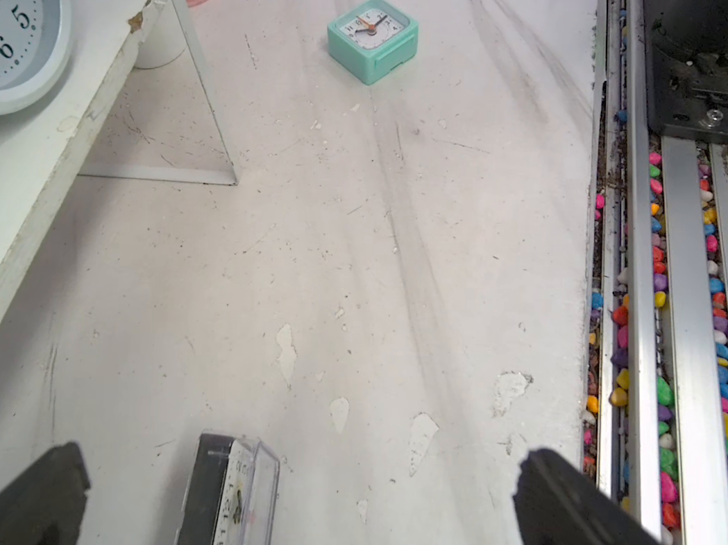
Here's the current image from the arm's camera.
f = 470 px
In this image, the depth of the mint green square alarm clock at [370, 35] is roughly 413 mm.
The breadth of the mint green square alarm clock at [370, 35] is about 72 mm.
